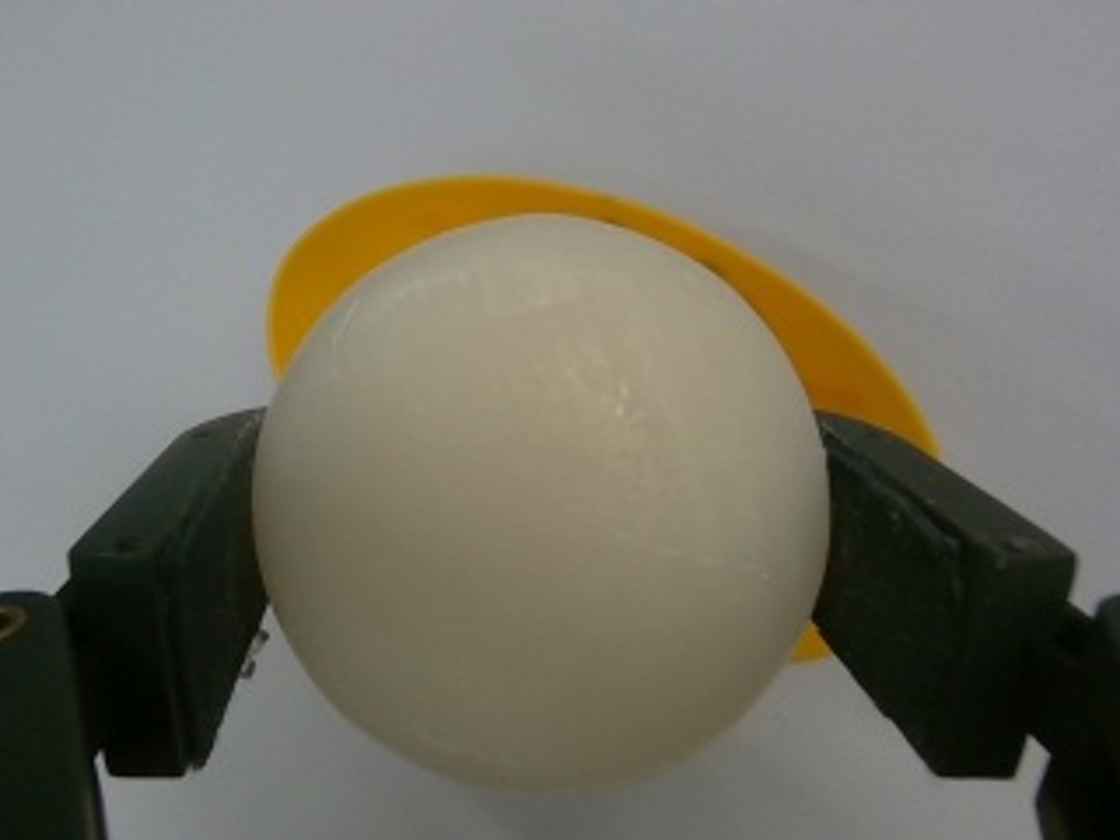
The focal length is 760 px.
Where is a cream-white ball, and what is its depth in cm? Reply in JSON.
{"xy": [544, 495], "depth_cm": 7.6}
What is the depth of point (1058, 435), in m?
0.166
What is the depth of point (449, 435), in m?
0.077
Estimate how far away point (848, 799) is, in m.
0.158
